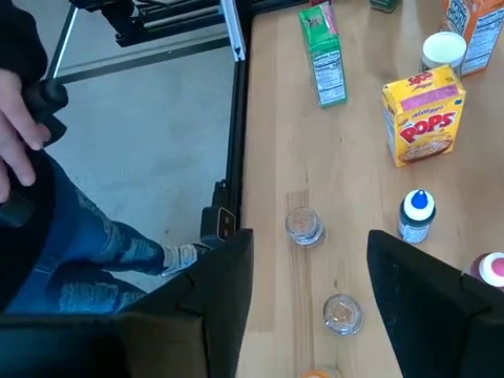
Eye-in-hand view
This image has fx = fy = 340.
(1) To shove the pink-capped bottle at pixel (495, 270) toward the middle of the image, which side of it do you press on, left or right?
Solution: right
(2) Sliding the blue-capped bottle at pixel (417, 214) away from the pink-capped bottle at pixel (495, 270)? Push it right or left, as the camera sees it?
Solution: left
